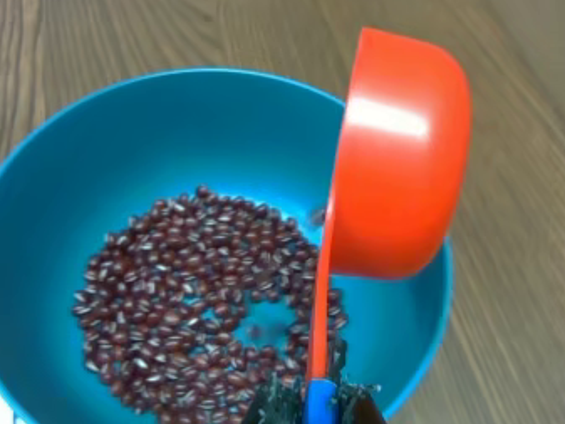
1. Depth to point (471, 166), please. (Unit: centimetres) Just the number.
37.1
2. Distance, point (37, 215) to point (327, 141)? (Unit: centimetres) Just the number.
12.4
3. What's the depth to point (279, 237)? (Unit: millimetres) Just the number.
265
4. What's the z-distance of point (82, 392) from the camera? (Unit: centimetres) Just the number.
21.4
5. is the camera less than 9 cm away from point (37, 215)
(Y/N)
N
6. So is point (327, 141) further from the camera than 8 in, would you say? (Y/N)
Y
